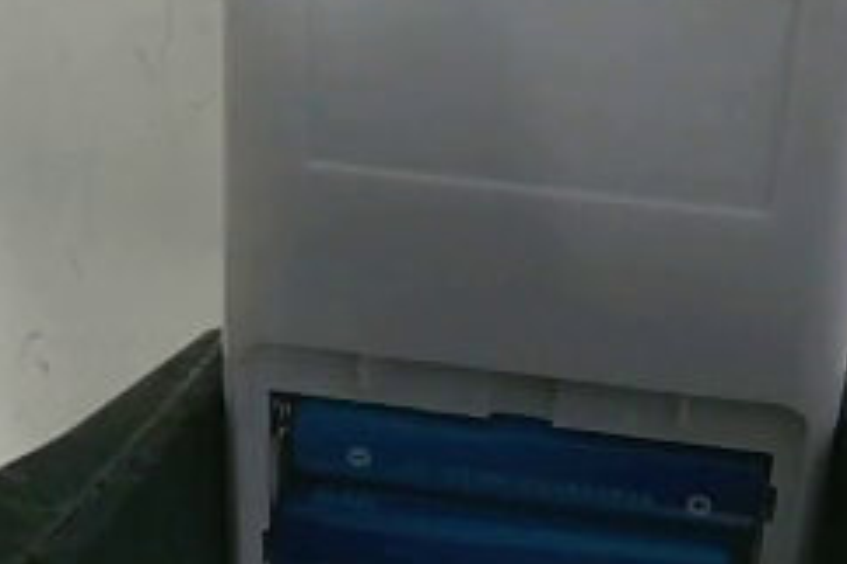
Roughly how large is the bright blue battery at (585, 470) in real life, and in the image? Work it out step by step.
Physical size ≈ 4.2 cm
Edge pixels: (292, 433), (768, 494)
Size in the image = √((768 − 292)² + (494 − 433)²) = 480 px
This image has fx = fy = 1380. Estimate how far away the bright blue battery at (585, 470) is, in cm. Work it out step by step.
Depth = focal length × physical size ÷ size in the image = 1380 × 4.2 ÷ 480 = 12.1 cm
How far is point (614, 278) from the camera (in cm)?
11.4
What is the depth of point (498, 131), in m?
0.111
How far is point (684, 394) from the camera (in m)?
0.119
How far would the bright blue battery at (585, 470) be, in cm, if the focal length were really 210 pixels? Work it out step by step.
Depth = focal length × physical size ÷ size in the image = 210 × 4.2 ÷ 480 = 1.8 cm
